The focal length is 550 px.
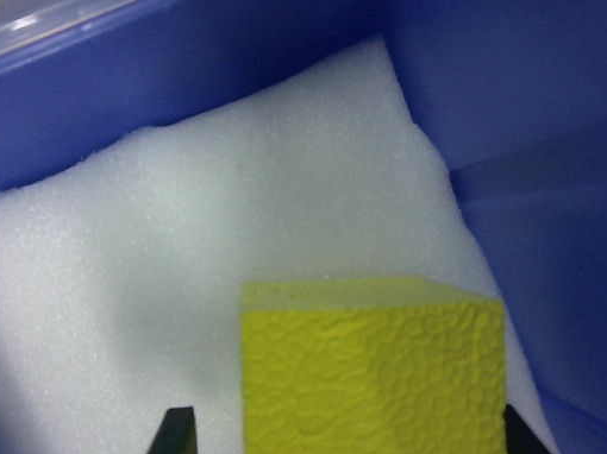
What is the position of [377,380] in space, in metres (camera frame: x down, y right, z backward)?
(0.033, 0.016, -0.120)

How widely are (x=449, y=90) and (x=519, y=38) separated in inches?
1.51

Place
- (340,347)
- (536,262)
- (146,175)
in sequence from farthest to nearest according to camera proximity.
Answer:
(146,175) → (536,262) → (340,347)

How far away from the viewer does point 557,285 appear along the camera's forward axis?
0.148 meters

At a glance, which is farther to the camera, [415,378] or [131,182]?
[131,182]

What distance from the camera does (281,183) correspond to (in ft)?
0.579

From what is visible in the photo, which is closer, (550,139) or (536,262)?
(550,139)

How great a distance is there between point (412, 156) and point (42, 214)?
11.9cm

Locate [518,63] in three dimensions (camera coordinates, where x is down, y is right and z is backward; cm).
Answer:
(-3.7, 4.8, -12.4)

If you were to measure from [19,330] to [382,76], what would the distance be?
141mm

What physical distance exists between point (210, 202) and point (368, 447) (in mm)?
90

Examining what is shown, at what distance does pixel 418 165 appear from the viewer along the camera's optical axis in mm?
181

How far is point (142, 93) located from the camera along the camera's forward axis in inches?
6.44

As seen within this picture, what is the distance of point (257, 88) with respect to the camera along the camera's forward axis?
18.4cm

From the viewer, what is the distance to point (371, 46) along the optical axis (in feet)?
0.605

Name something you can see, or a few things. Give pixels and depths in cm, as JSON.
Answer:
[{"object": "yellow block", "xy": [375, 407], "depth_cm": 12.0}]

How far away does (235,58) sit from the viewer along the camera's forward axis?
16.8 centimetres

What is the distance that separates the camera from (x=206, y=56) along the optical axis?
0.532ft
